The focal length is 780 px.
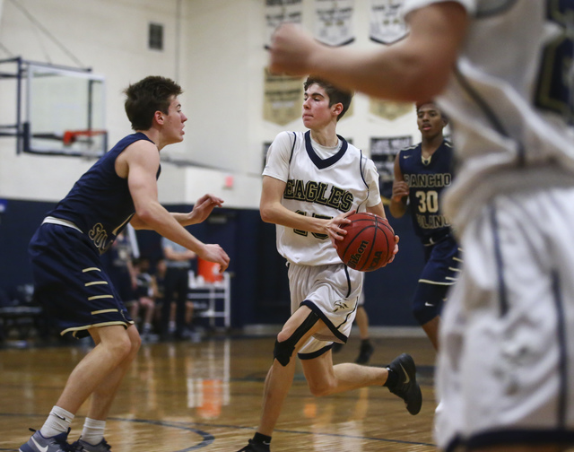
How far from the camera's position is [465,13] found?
1.56 m

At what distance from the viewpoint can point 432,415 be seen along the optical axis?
536cm

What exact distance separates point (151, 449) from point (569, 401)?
10.3 ft

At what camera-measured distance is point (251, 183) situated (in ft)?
57.2

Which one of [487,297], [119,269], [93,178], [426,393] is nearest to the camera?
[487,297]

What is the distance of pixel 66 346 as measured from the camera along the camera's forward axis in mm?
12516

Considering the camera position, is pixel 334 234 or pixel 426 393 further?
pixel 426 393

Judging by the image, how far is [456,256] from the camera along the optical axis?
5.51m

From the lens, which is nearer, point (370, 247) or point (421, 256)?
point (370, 247)

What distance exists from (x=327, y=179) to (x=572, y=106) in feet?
9.14

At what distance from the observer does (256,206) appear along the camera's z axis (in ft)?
57.9

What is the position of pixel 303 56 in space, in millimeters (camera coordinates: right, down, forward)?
(38, -385, 1787)

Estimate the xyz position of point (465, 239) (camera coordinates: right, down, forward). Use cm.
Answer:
(36, 3, 158)

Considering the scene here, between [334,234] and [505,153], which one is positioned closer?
[505,153]

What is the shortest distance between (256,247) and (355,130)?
3470 mm

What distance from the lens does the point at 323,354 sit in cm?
424

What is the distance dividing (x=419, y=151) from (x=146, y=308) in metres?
9.42

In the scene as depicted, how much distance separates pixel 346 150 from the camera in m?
4.48

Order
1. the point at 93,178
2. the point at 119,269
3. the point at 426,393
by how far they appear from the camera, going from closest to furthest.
1. the point at 93,178
2. the point at 426,393
3. the point at 119,269

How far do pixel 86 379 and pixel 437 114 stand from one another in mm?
3062

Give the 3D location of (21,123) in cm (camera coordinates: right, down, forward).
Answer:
(-464, -179, 1370)

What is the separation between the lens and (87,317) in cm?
370

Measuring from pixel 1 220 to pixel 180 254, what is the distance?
333cm
